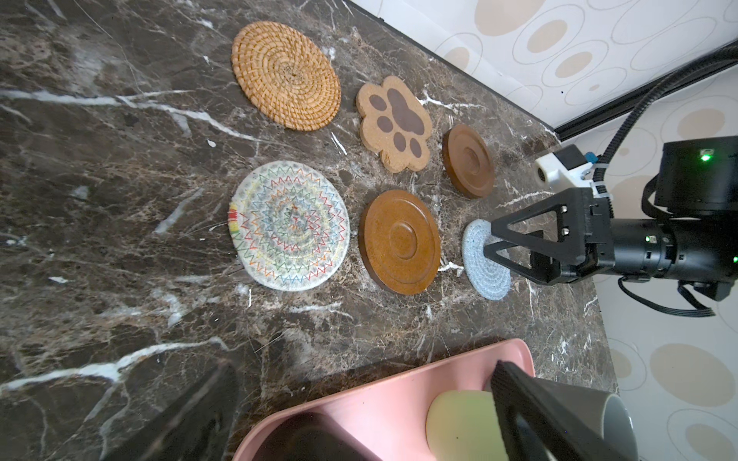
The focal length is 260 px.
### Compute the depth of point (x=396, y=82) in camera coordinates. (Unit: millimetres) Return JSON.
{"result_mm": 337}

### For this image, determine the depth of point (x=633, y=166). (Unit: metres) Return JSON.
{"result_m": 0.589}

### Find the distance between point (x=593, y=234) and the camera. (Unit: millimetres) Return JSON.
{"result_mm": 244}

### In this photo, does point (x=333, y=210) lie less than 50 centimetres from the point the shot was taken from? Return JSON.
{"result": true}

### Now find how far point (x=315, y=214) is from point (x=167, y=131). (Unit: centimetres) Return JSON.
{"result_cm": 12.4}

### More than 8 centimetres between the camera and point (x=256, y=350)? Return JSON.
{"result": true}

